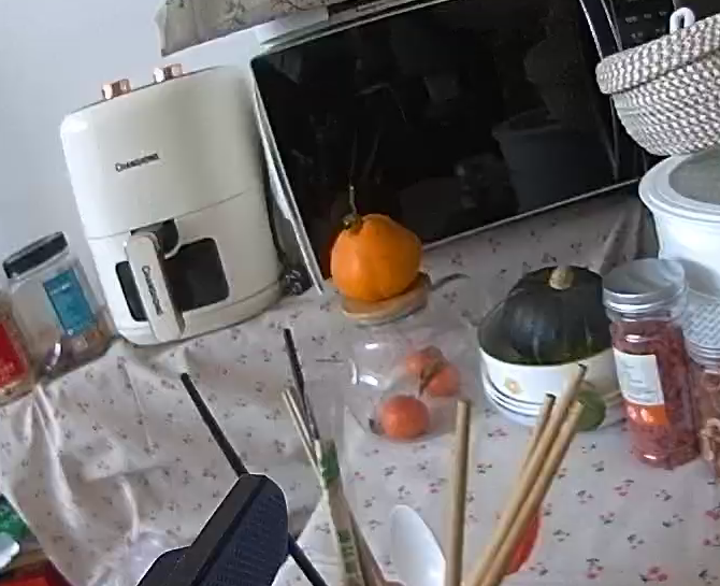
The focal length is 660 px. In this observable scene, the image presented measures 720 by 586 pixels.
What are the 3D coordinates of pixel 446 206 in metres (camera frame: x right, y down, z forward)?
(0.087, -0.088, 0.672)

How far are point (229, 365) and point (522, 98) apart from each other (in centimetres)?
43.1

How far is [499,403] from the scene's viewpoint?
533 millimetres

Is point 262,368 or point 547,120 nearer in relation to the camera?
point 547,120

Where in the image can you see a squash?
(548, 349)

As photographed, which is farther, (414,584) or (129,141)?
(129,141)

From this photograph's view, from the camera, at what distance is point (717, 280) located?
0.40 meters

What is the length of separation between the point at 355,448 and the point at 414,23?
1.322ft

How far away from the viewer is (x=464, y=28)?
0.60 meters

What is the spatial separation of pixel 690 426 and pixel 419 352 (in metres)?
0.24

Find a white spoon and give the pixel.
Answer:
(419,554)

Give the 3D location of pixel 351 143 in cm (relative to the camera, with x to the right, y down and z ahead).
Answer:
(-1.1, -14.5, 63.8)

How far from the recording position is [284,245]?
30.91 inches

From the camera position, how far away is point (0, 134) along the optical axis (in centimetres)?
90.8

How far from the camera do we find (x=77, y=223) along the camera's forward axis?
823mm

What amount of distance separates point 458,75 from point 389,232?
19.0 cm

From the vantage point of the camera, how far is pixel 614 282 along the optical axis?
0.41m

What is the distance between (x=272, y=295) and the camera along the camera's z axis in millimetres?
769

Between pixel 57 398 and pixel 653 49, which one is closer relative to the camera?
pixel 653 49
